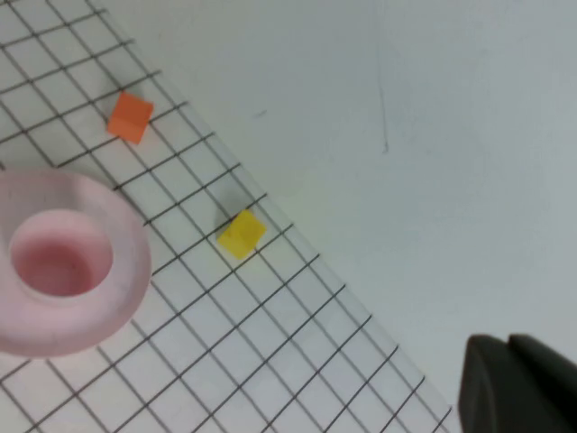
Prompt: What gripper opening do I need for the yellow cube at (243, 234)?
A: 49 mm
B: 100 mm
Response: A

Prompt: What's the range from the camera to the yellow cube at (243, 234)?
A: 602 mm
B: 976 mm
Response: A

